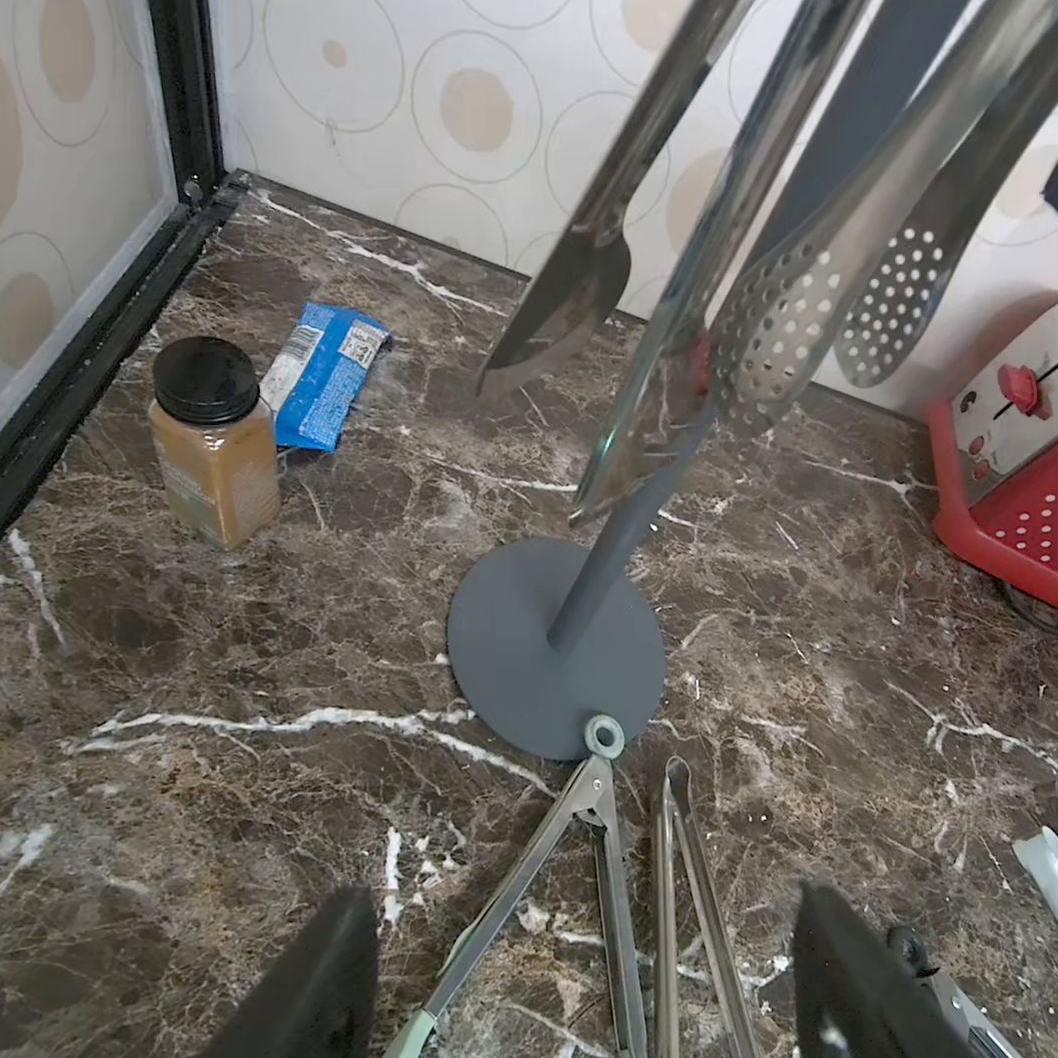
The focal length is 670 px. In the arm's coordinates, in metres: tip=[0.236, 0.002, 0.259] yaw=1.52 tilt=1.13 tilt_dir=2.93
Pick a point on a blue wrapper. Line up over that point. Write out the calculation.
Blue wrapper: pixel (309, 386)
Going straight down, the gripper lands at: (405, 1015)
Error right in the image ~ -0.108 m
Error up in the image ~ 0.321 m
Image right, in the arm's axes = (cos(yaw), sin(yaw)) = (cos(1.52), sin(1.52)) = (0.051, 0.999)
Image up, in the arm's axes = (-sin(yaw), cos(yaw)) = (-0.999, 0.051)
Move = error right * image right + error up * image up = -0.108 * (0.051, 0.999) + 0.321 * (-0.999, 0.051) = (-0.326, -0.092) m
Goal = tip + move = (0.236, 0.002) + (-0.326, -0.092) = (-0.090, -0.090) m
Distance to move = sqrt((-0.326)**2 + (-0.092)**2) = 0.339 m
Lined up to begin with (within 0.02 m)? 0.339 >= 0.02, so no
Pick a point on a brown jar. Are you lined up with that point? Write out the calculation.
Brown jar: pixel (209, 415)
Going straight down, the gripper lands at: (405, 1015)
Error right in the image ~ -0.127 m
Error up in the image ~ 0.208 m
Image right, in the arm's axes = (cos(yaw), sin(yaw)) = (cos(1.52), sin(1.52)) = (0.051, 0.999)
Image up, in the arm's axes = (-sin(yaw), cos(yaw)) = (-0.999, 0.051)
Move = error right * image right + error up * image up = -0.127 * (0.051, 0.999) + 0.208 * (-0.999, 0.051) = (-0.214, -0.116) m
Goal = tip + move = (0.236, 0.002) + (-0.214, -0.116) = (0.022, -0.114) m
Distance to move = sqrt((-0.214)**2 + (-0.116)**2) = 0.243 m
Lined up (within 0.02 m)? 0.243 >= 0.02, so no
